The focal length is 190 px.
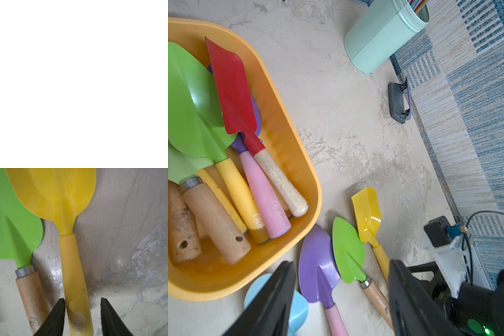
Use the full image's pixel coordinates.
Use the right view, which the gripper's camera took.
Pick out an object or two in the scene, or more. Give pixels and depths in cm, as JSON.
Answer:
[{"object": "yellow-orange storage box", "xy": [204, 283], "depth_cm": 17.4}, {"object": "yellow shovel", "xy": [366, 212], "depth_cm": 33.6}]

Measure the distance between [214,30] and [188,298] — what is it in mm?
242

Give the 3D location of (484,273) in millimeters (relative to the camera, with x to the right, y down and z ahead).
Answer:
(485, 322, 601)

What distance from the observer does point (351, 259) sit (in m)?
0.31

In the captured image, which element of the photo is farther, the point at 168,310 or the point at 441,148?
the point at 441,148

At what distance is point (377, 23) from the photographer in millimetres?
367

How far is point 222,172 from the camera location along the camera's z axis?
0.21m

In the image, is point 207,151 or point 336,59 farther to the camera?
point 336,59

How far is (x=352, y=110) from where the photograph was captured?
0.41 metres

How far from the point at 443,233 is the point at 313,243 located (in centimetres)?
18.6

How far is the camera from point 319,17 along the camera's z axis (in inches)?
16.10

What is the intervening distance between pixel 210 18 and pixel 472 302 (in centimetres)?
51.1

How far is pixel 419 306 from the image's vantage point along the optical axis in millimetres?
67

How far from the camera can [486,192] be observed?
541 mm

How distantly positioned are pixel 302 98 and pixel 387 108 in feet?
0.82

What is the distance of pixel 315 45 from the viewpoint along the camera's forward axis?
38.3 cm

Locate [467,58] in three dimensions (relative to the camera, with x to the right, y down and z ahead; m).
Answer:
(0.346, -0.270, 0.473)

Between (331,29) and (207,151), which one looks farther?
(331,29)
